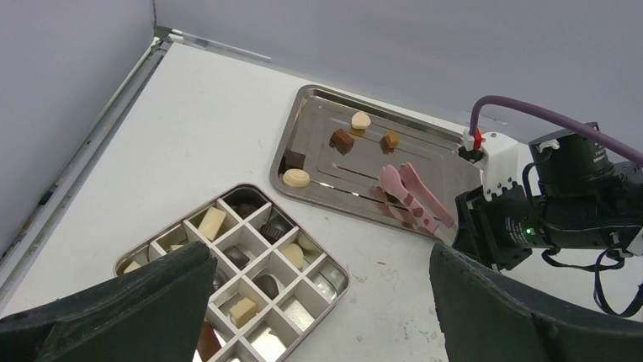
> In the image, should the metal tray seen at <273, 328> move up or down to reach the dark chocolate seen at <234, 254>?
Up
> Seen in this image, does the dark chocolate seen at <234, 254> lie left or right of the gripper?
Left
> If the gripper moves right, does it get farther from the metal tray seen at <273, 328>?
Yes
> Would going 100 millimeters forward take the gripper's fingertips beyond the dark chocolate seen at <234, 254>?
No
